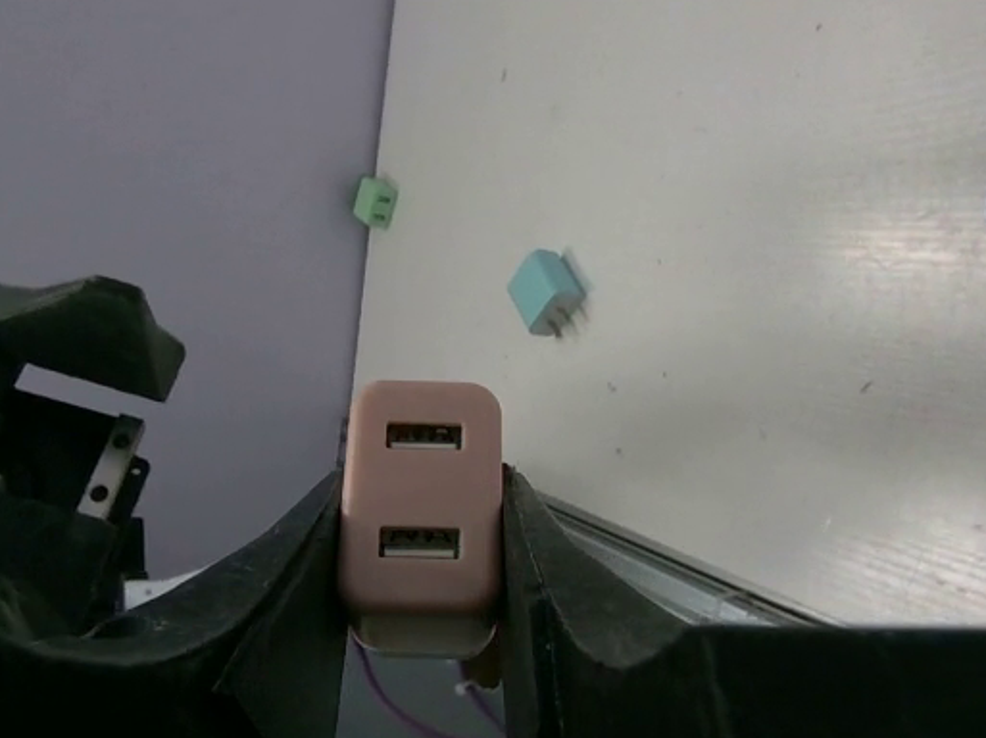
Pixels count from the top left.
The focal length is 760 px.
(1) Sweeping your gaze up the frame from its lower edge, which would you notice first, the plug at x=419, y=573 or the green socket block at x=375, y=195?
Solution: the plug
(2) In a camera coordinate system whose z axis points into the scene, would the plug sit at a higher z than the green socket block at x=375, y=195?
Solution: no
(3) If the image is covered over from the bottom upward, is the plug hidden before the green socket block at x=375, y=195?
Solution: yes
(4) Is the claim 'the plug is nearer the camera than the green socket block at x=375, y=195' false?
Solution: no
